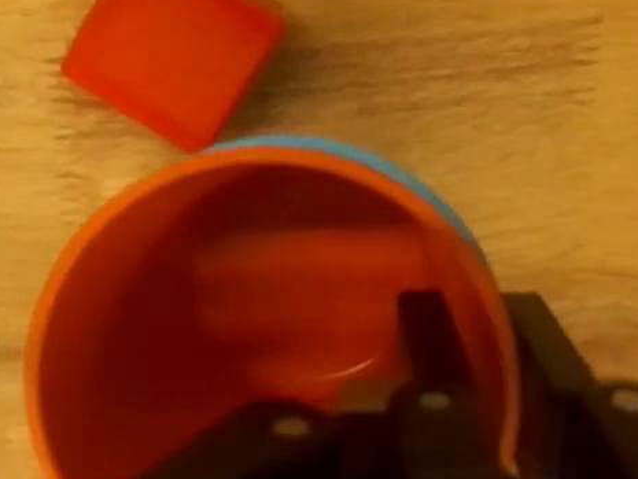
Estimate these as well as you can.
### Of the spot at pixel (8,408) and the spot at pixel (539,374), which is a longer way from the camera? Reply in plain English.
The spot at pixel (8,408) is farther.

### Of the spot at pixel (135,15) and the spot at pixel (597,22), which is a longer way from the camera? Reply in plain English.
The spot at pixel (597,22) is farther.

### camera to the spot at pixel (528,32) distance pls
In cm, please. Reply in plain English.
25.1 cm from the camera.

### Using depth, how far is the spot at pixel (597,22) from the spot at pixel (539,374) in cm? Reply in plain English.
About 13.4 cm, straight-line.

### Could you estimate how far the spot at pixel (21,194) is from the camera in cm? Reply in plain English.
Roughly 25.6 cm.

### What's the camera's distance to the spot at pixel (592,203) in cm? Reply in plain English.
That's 26.6 cm.

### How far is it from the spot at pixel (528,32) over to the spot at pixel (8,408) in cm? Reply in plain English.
approx 17.0 cm

